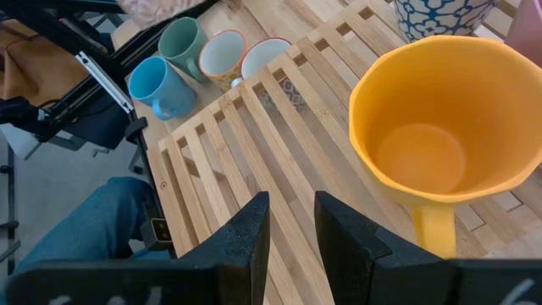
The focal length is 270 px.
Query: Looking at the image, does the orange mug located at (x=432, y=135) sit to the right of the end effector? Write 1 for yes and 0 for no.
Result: 1
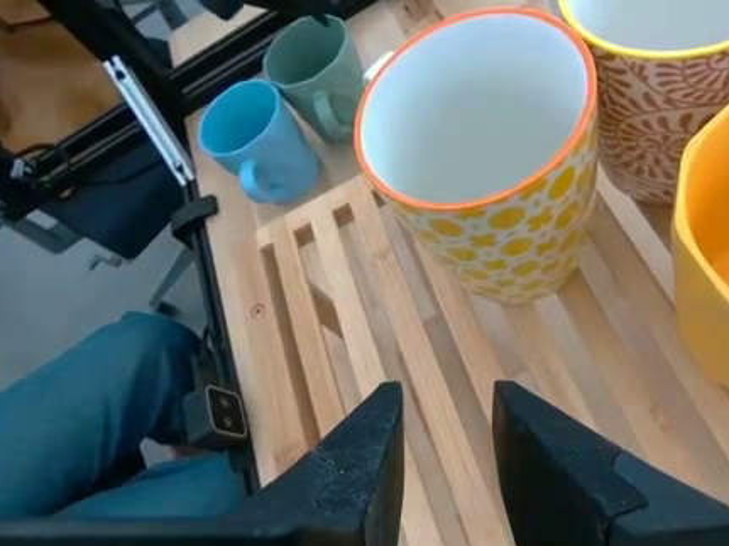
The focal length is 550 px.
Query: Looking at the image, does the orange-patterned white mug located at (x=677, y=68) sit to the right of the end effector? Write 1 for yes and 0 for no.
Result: 1
